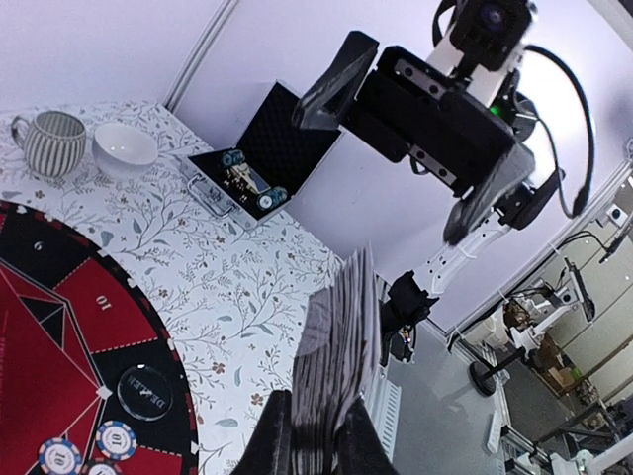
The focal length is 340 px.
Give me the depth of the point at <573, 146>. About 61.9 centimetres.
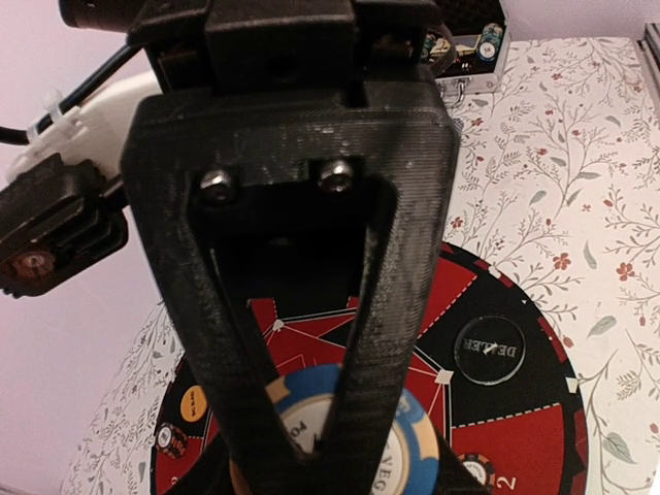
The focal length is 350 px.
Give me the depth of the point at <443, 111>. About 6.1 centimetres.
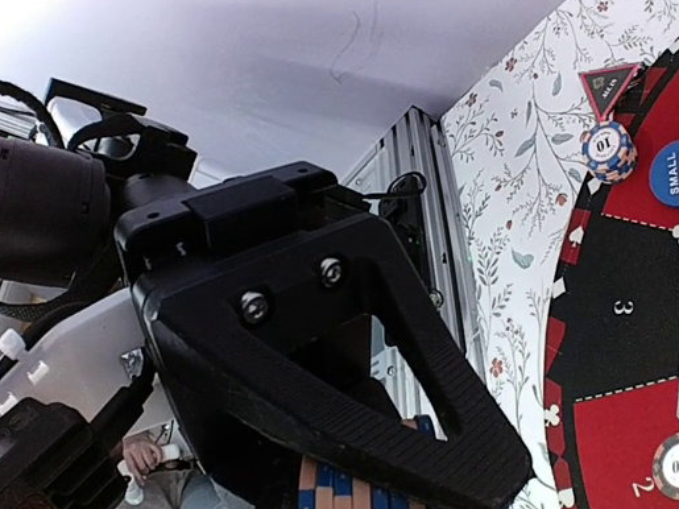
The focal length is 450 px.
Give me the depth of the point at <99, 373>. About 11.4 centimetres.
